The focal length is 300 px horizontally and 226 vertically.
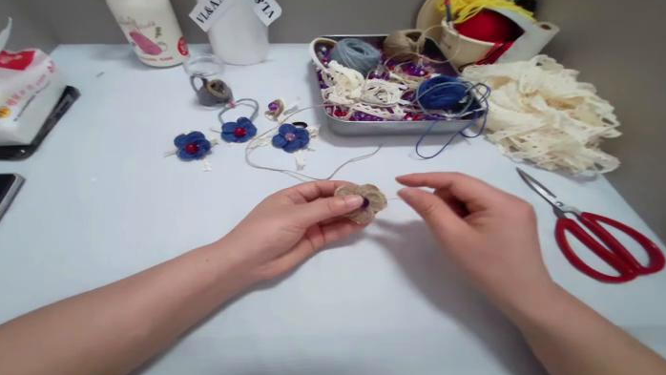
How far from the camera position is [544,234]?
1.126 ft

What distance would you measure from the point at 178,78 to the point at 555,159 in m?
0.537

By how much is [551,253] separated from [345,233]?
221 millimetres

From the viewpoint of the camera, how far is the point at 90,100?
384 millimetres

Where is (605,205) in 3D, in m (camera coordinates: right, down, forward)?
(0.300, 0.027, 0.372)

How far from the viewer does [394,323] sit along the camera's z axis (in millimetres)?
267

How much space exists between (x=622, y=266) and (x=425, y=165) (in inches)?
8.68

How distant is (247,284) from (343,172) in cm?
19.6

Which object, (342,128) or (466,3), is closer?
(342,128)

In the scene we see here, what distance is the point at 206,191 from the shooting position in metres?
0.323

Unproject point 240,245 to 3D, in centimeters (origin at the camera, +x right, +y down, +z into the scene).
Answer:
(-7.0, 5.8, 21.7)

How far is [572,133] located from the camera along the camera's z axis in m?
0.353

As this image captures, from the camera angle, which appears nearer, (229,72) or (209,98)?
(209,98)

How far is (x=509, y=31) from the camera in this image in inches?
17.14

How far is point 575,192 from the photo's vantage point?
14.92 inches

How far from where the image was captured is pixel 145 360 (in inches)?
8.08

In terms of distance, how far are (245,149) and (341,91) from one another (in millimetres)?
163

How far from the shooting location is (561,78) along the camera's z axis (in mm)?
399

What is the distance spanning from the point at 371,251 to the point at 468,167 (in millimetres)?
191

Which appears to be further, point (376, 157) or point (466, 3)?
point (466, 3)

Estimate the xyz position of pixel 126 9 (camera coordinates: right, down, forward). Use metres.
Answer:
(-0.275, -0.315, 0.354)
